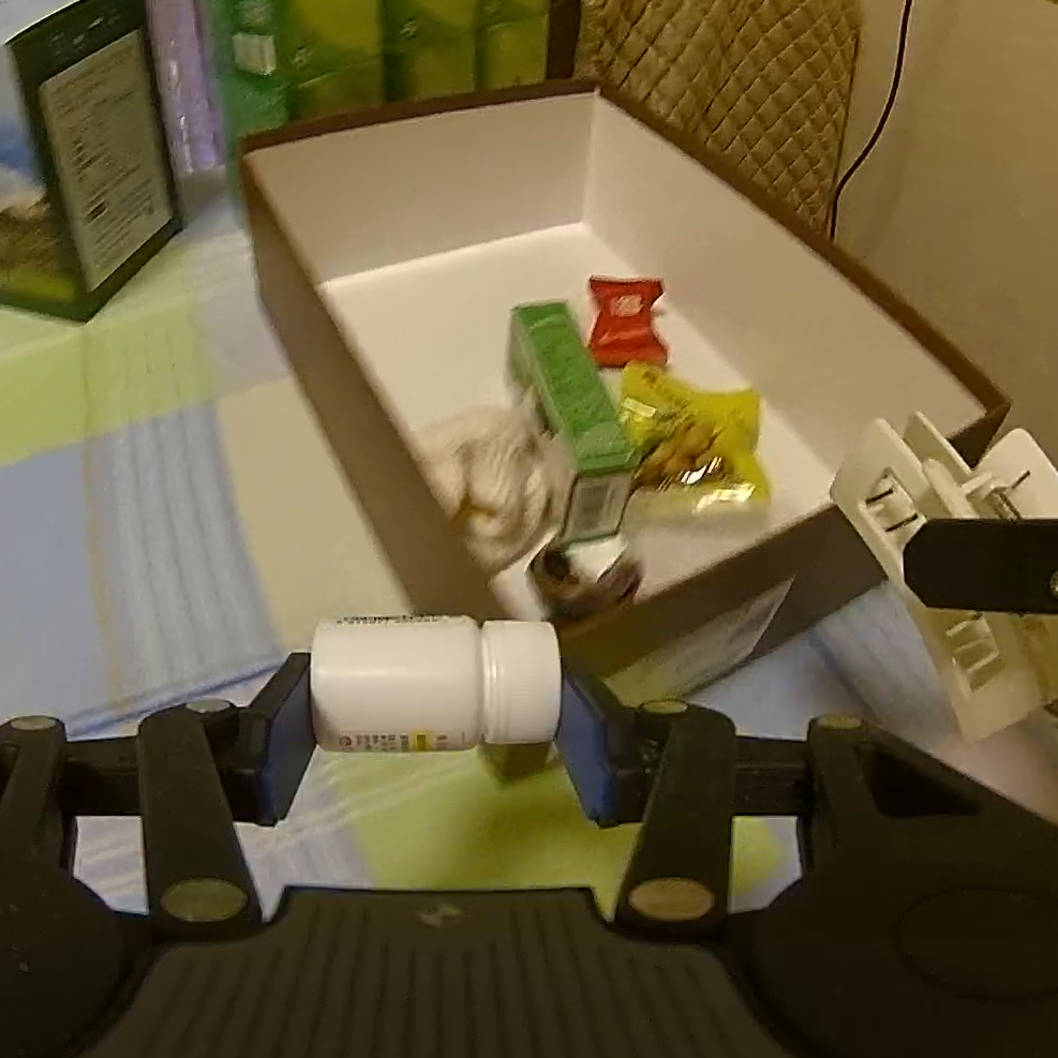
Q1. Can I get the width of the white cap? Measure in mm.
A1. 13

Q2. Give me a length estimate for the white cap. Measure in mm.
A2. 21

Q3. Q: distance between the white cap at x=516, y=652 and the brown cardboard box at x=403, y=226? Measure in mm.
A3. 422

